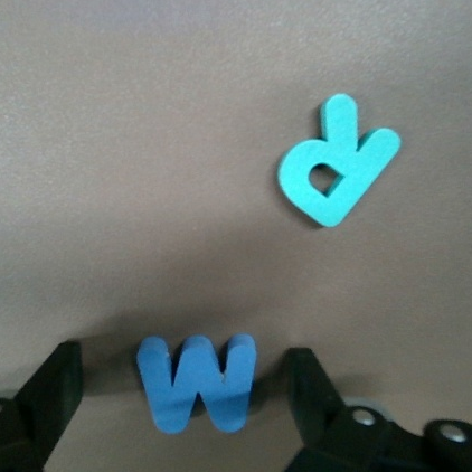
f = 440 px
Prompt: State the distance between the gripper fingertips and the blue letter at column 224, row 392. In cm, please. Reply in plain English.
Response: Measured at the fingertips, my distance to the blue letter at column 224, row 392 is 2.8 cm.

